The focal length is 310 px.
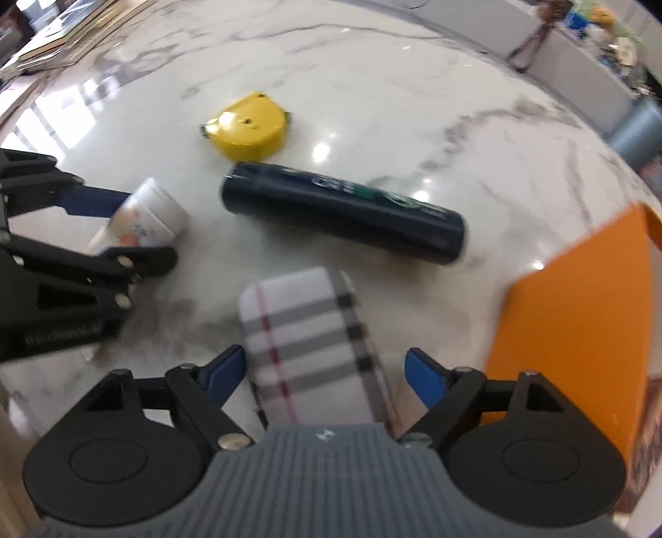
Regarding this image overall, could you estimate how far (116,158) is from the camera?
0.623 ft

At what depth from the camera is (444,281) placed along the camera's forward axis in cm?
17.9

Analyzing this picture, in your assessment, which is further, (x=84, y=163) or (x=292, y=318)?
(x=84, y=163)

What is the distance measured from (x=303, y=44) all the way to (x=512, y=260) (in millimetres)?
278

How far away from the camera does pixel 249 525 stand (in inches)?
1.44

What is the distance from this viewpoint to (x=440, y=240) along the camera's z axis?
153 millimetres

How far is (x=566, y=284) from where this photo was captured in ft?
0.378

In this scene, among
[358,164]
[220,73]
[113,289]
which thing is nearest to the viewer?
[113,289]

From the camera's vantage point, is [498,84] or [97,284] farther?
[498,84]

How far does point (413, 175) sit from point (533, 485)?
0.198m

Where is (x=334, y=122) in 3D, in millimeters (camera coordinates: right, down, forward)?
(6, -117, 212)

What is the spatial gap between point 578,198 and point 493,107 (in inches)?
4.83

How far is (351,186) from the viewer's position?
0.157 m

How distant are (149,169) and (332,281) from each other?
0.519ft

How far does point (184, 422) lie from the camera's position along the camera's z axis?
2.97 inches

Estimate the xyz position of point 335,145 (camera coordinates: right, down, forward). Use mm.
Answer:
(6, -94, 204)

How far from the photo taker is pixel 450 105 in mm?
234

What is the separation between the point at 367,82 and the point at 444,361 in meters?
0.232

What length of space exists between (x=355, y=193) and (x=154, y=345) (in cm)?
13.8

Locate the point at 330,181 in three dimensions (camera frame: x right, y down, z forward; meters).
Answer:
(0.002, -0.050, 0.156)

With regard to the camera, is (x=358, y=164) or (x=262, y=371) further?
(x=358, y=164)

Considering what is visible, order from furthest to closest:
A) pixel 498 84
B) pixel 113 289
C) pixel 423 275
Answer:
pixel 498 84 → pixel 423 275 → pixel 113 289

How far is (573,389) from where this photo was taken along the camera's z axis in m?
0.084
